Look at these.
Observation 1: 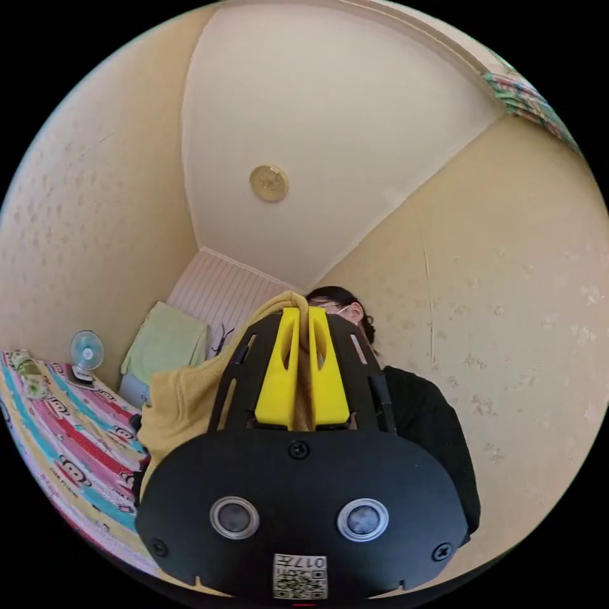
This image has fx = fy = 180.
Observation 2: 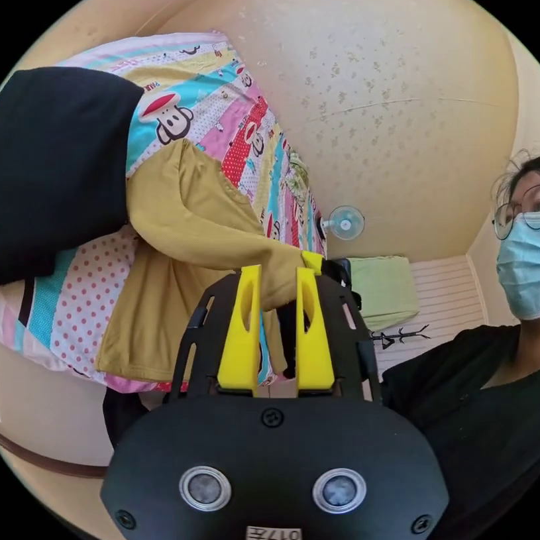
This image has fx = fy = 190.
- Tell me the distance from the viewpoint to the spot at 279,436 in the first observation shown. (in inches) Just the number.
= 2.0
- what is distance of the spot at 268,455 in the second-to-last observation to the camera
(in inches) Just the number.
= 1.8
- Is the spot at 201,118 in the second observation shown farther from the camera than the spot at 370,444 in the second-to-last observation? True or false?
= true
